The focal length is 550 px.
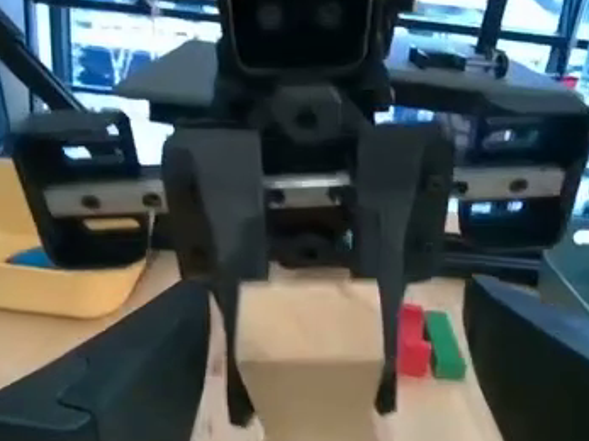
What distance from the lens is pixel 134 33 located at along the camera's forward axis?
289.0cm

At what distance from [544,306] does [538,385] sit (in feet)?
0.05

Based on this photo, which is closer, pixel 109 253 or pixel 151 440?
pixel 151 440

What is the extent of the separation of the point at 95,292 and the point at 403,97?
0.64 meters

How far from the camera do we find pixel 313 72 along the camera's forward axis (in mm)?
179

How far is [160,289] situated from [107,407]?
18.19 inches

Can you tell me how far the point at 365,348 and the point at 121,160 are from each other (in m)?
0.11

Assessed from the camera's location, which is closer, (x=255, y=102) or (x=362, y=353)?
(x=362, y=353)

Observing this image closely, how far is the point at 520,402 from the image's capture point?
0.09 m

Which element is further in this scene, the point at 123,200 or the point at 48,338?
the point at 48,338

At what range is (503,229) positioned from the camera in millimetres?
202

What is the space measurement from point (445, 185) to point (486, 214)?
45 millimetres

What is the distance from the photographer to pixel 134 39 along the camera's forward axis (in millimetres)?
2905

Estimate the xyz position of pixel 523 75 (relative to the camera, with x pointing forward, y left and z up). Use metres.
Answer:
(0.947, -0.395, 0.250)

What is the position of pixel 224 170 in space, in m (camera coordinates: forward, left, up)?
(0.153, 0.019, 0.014)

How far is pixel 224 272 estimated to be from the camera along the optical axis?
137mm

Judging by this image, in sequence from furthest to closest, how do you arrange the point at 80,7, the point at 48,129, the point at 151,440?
the point at 80,7 → the point at 48,129 → the point at 151,440

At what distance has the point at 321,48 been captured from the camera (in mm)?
174

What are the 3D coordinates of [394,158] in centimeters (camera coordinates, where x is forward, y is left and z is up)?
(15.5, -2.8, 1.7)

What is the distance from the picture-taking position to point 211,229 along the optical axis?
5.71 inches

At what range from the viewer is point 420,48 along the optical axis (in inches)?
38.13

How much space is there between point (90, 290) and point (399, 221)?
0.36 meters

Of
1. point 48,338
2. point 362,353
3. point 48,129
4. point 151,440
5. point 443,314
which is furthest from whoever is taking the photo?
point 443,314
